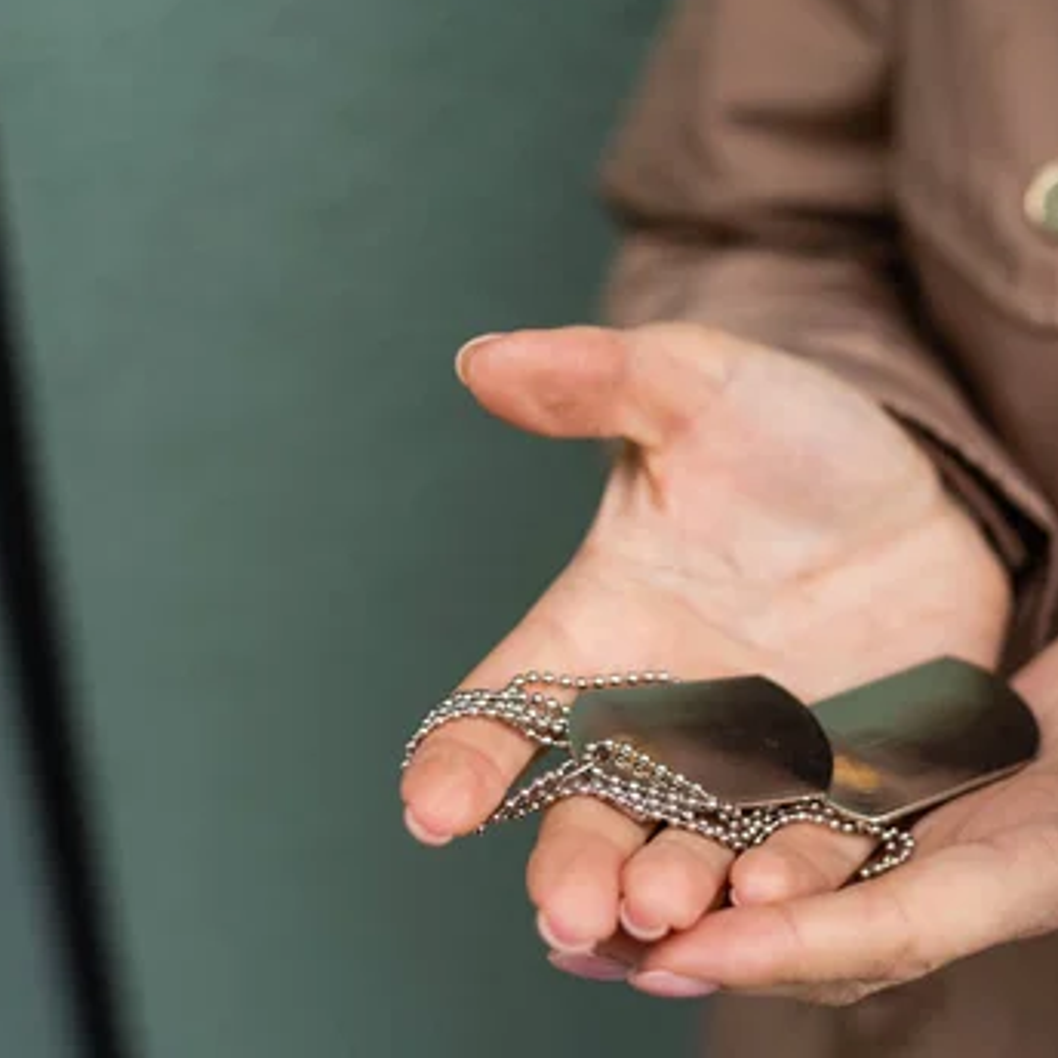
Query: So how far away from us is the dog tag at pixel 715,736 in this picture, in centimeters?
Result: 48.2
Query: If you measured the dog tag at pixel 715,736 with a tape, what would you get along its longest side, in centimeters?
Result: 4.8
